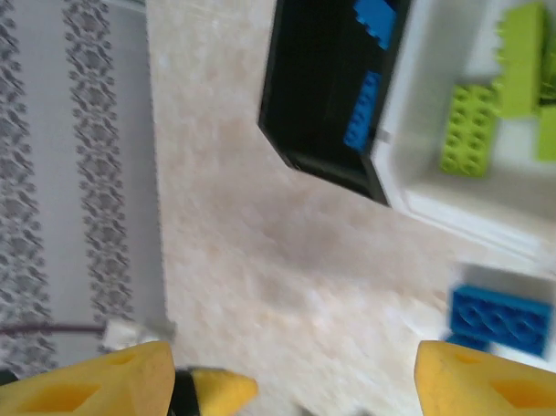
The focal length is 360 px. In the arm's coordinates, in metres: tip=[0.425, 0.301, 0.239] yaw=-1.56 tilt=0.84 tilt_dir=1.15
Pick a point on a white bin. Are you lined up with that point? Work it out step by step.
White bin: at (509, 210)
Where the gripper would land if it went straight down: (507, 247)
Gap right in the image ~ -0.004 m
Gap up in the image ~ 0.024 m
Image right, in the arm's axes = (cos(yaw), sin(yaw)) = (cos(-1.56), sin(-1.56)) = (0.011, -1.000)
Image up, in the arm's axes = (-sin(yaw), cos(yaw)) = (1.000, 0.011)
Move = gap right * image right + gap up * image up = -0.004 * (0.011, -1.000) + 0.024 * (1.000, 0.011) = (0.024, 0.004) m
New position = tip + move = (0.425, 0.301) + (0.024, 0.004) = (0.449, 0.305) m
Length of the move = sqrt(0.024**2 + 0.004**2) = 0.024 m
Lined up (within 0.02 m)? 0.024 >= 0.02, so no
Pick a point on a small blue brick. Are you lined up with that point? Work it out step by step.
Small blue brick: at (358, 128)
Where the gripper would land if it went straight down: (507, 247)
Gap right in the image ~ -0.122 m
Gap up in the image ~ 0.086 m
Image right, in the arm's axes = (cos(yaw), sin(yaw)) = (cos(-1.56), sin(-1.56)) = (0.011, -1.000)
Image up, in the arm's axes = (-sin(yaw), cos(yaw)) = (1.000, 0.011)
Move = gap right * image right + gap up * image up = -0.122 * (0.011, -1.000) + 0.086 * (1.000, 0.011) = (0.085, 0.123) m
New position = tip + move = (0.425, 0.301) + (0.085, 0.123) = (0.510, 0.424) m
Length of the move = sqrt(0.085**2 + 0.123**2) = 0.150 m
Lined up (within 0.02 m)? 0.150 >= 0.02, so no
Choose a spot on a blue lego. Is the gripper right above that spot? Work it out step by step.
Blue lego: at (486, 315)
Where the gripper would land if it went straight down: (507, 247)
Gap right in the image ~ -0.014 m
Gap up in the image ~ -0.053 m
Image right, in the arm's axes = (cos(yaw), sin(yaw)) = (cos(-1.56), sin(-1.56)) = (0.011, -1.000)
Image up, in the arm's axes = (-sin(yaw), cos(yaw)) = (1.000, 0.011)
Move = gap right * image right + gap up * image up = -0.014 * (0.011, -1.000) + (-0.053) * (1.000, 0.011) = (-0.053, 0.013) m
New position = tip + move = (0.425, 0.301) + (-0.053, 0.013) = (0.372, 0.314) m
Length of the move = sqrt((-0.053)**2 + 0.013**2) = 0.055 m
Lined up (within 0.02 m)? 0.055 >= 0.02, so no
